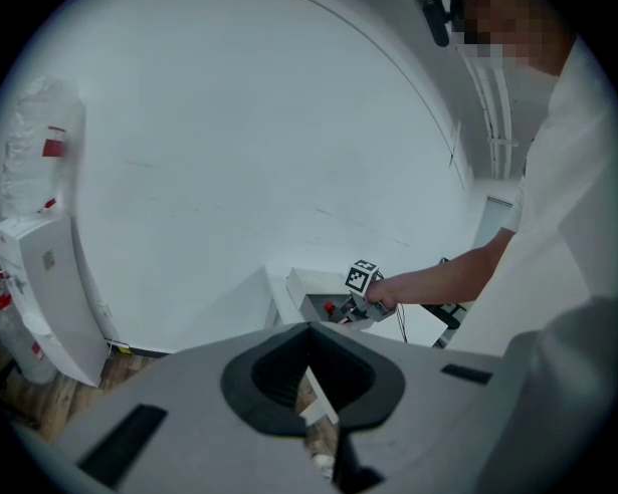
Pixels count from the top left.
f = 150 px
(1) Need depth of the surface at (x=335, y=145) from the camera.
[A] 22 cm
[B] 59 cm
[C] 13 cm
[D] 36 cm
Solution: B
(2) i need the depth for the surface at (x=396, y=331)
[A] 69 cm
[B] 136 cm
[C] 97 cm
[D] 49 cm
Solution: D
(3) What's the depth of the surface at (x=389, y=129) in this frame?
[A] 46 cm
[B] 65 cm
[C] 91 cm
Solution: B
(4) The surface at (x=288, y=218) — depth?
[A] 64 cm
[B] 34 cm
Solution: A
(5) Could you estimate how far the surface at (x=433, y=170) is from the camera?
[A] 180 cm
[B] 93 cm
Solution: B
